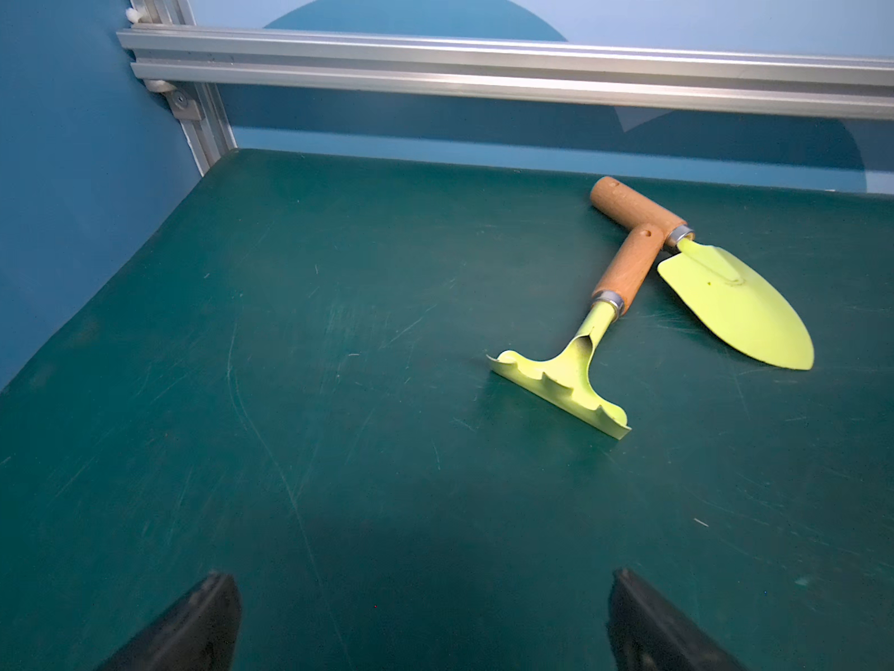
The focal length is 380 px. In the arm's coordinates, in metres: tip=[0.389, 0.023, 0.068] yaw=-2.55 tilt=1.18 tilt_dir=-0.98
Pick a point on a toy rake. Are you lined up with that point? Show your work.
Toy rake: at (561, 389)
Spot straight below the gripper: (424, 610)
Error right in the picture: about 0.066 m
Error up in the picture: about 0.082 m
Picture right, in the arm's axes = (cos(yaw), sin(yaw)) = (cos(-2.55), sin(-2.55)) = (-0.830, -0.558)
Picture up, in the arm's axes = (-sin(yaw), cos(yaw)) = (0.558, -0.830)
Move = error right * picture right + error up * picture up = 0.066 * (-0.830, -0.558) + 0.082 * (0.558, -0.830) = (-0.009, -0.105) m
Goal = tip + move = (0.389, 0.023) + (-0.009, -0.105) = (0.380, -0.082) m
Distance to move = sqrt((-0.009)^2 + (-0.105)^2) = 0.105 m
Lined up (within 0.02 m)? 0.105 >= 0.02, so no
